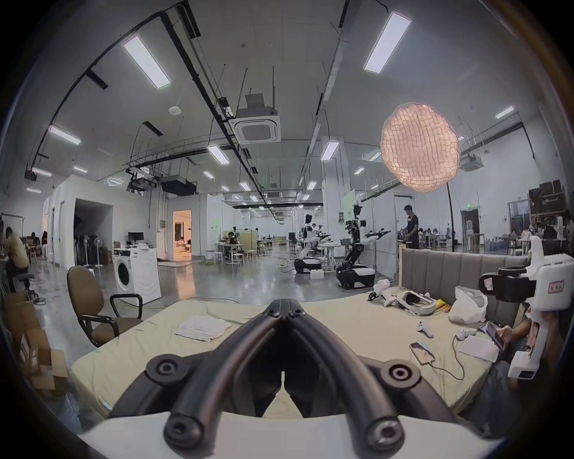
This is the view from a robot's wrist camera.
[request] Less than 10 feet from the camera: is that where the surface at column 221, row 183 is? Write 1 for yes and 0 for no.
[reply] 0
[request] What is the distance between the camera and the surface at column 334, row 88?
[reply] 11.8 feet
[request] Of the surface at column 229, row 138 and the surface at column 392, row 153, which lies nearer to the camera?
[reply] The surface at column 392, row 153
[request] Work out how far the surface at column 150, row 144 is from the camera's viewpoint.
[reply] 16.4 feet
